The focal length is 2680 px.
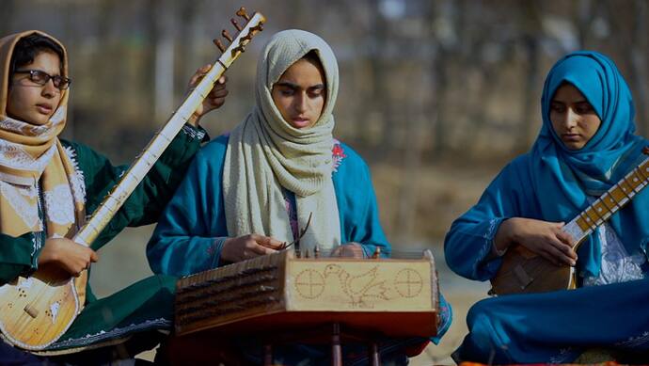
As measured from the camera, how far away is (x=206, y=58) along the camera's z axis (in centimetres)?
6021

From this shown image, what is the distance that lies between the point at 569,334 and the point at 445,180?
35.3 meters

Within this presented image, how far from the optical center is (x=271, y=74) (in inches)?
461

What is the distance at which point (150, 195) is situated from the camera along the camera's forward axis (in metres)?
12.0

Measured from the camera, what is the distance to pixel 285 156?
11.8 m

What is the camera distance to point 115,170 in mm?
12072

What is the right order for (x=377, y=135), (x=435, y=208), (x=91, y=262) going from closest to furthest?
(x=91, y=262), (x=435, y=208), (x=377, y=135)

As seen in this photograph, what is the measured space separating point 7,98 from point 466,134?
42186mm

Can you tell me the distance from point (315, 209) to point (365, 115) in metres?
42.5

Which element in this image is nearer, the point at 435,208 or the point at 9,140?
the point at 9,140

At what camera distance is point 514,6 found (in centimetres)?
5394

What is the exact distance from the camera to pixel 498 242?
38.5ft

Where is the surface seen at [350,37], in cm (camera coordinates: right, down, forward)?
(58, -325, 5975)

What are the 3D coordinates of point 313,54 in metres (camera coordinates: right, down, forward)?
(-0.05, -0.56, 11.71)

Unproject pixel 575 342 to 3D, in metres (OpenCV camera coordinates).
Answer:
(1.04, 0.66, 11.16)

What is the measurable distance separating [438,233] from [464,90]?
1705 cm

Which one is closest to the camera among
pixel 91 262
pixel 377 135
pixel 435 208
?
pixel 91 262

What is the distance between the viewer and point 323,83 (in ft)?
38.6

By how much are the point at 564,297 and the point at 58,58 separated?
7.79ft

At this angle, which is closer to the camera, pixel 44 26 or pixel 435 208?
pixel 435 208

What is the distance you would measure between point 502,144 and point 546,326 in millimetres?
41259

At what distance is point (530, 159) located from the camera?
40.4 feet

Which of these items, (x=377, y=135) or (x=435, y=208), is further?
(x=377, y=135)
